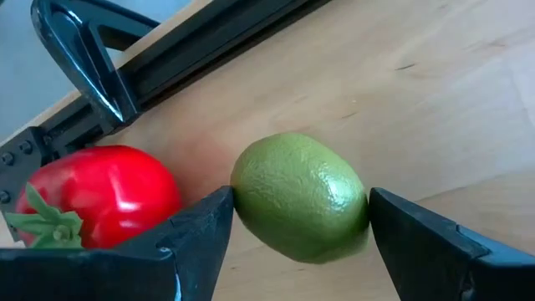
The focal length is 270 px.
Quick one: tapping the red tomato seen at (x=96, y=196) to move it nearer the green lime seen at (x=299, y=196). left or right side, as seen in the image?
left
For someone opposite the camera, to bring the red tomato seen at (x=96, y=196) closer to the black frame rail seen at (x=209, y=54), should I say move it to your left or right?
left
Suppose the camera were aimed squarely at the green lime seen at (x=299, y=196). Which way, right or left, should it pan to center the black frame rail seen at (x=209, y=54)?
left
